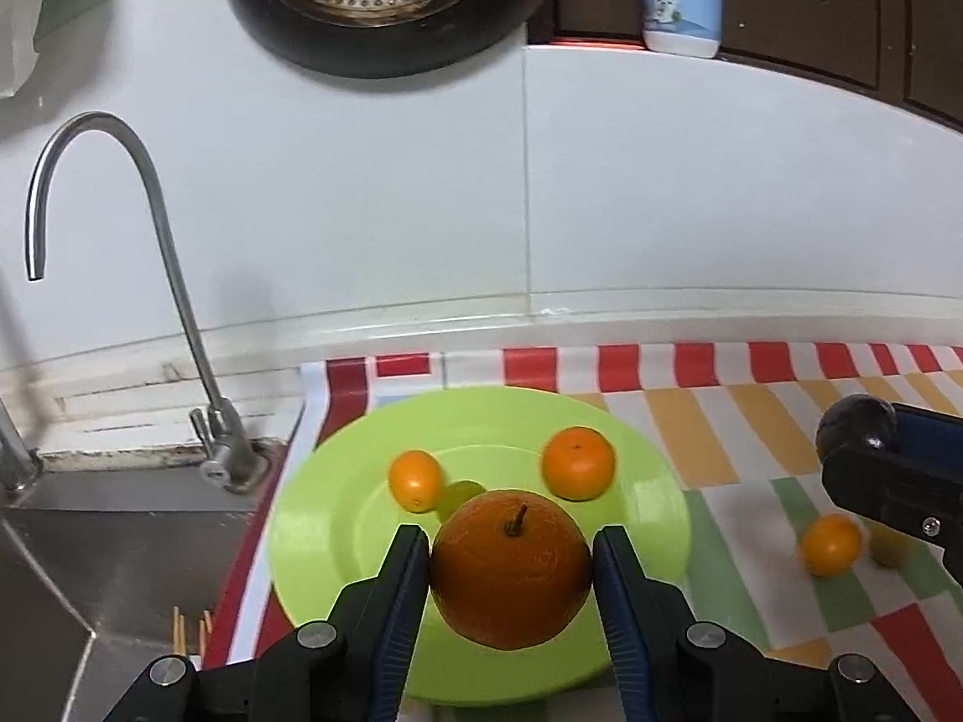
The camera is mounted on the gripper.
Question: Depth comparison between the striped cloth located at (726, 418) and the mandarin located at (580, 464): which is farther?
Answer: the striped cloth

Question: Compute the norm of the vector from the large orange located at (510, 566) to the yellowish fruit located at (890, 547).
Answer: about 24.1 centimeters

Question: distance camera the large orange located at (510, 566)
Answer: about 11.1 centimeters

Question: the depth at the lime-green plate located at (332, 535)?
Answer: about 25.7 centimeters

Question: how wide the mandarin located at (580, 464) is?
Answer: about 4.1 centimeters

Question: What is the distance between the camera and the small orange located at (416, 480)?
Answer: about 26.6 centimeters

